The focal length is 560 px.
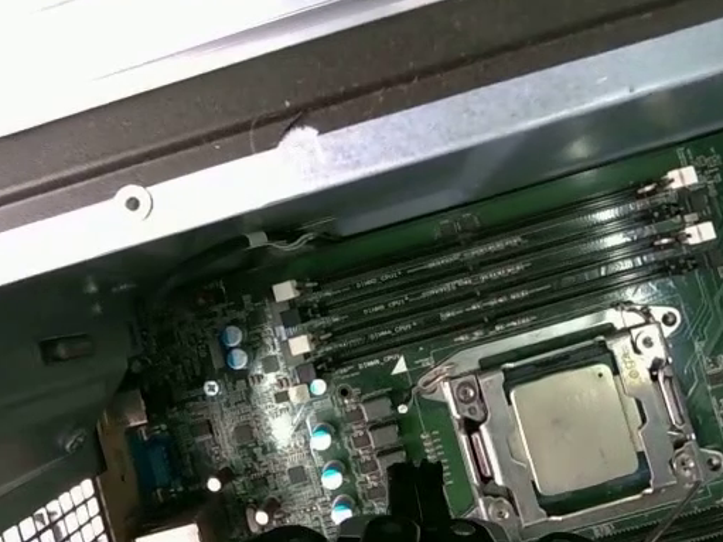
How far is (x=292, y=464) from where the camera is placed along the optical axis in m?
0.219

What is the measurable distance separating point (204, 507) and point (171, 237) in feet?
0.530

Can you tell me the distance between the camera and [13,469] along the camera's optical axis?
13.4 centimetres

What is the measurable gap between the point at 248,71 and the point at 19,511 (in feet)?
0.468

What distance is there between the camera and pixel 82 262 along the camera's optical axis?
0.075 meters

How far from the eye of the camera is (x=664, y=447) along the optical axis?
0.205 m

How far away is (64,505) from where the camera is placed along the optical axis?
0.168 meters

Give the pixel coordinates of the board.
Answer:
(261, 398)

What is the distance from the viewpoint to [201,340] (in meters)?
0.223

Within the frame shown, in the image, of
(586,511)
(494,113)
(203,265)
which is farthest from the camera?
(586,511)

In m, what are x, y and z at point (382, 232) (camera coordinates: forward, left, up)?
(0.220, -0.008, 0.015)

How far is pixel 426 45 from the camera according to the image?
0.069 m

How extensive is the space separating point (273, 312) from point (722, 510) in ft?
0.603

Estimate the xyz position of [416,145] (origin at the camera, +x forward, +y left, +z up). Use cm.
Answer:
(7.1, -0.7, 1.6)

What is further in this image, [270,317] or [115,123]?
[270,317]

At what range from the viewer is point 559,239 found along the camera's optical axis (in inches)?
8.45

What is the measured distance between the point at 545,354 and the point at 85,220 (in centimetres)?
17.7

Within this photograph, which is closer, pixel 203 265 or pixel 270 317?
pixel 203 265
